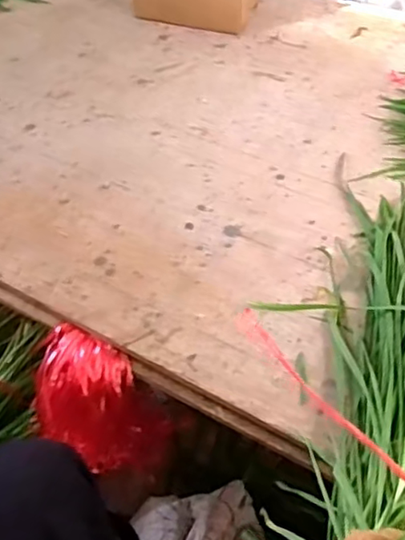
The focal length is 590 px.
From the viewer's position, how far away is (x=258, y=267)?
69.5cm

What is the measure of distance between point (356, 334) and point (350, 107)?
0.432 metres

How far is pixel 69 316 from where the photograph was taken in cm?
67.6

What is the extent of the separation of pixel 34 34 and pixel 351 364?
866 mm

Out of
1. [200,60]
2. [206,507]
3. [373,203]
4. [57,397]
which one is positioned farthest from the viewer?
[200,60]

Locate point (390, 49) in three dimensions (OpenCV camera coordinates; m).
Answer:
(0.336, -0.396, 1.010)

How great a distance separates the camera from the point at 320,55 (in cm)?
100.4

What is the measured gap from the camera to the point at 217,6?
1035mm

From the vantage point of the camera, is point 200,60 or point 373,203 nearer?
point 373,203

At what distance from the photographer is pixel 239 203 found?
77.3cm

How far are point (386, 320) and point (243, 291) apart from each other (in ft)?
0.531

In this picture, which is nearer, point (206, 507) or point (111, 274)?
point (111, 274)

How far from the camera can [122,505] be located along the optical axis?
95.4 centimetres

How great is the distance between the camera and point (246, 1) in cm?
105.0

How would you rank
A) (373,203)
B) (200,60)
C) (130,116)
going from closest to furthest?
(373,203) < (130,116) < (200,60)

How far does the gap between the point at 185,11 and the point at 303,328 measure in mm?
727

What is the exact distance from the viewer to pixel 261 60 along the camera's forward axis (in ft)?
3.323

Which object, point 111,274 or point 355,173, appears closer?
point 111,274

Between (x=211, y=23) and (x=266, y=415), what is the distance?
0.776 meters

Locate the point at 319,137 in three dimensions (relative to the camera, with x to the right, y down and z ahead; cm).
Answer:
(17.4, -19.7, 85.3)

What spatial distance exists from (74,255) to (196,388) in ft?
0.769

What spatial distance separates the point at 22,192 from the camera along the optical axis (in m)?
0.803

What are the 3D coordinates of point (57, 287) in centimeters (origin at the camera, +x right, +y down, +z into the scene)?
(-16.7, 1.9, 69.9)
